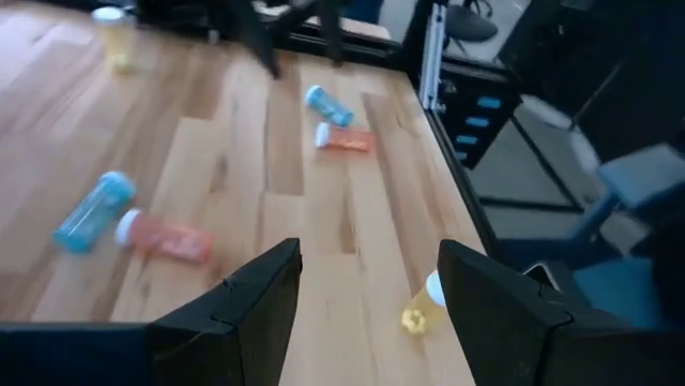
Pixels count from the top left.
Prompt: If the yellow bottle at (424, 312) and the white cap at (126, 220) were both pushed rightward across the camera's view, which of the yellow bottle at (424, 312) or the white cap at (126, 220) would be in the lead?
Response: the yellow bottle

Prompt: With y measured downward from the top of the image, whose center has the higher y number, the yellow bottle at (424, 312) or the blue bottle at (105, 202)?
Response: the yellow bottle

Prompt: To correct an aim that landed on the yellow bottle at (424, 312) when the white cap at (126, 220) was the target, which way in the image should it move, left or right?
Response: left

Prompt: If the blue bottle at (105, 202) were knocked straight sideways toward the closer of the photo's left and right edges, which edge would it head for, right or left?
Response: left

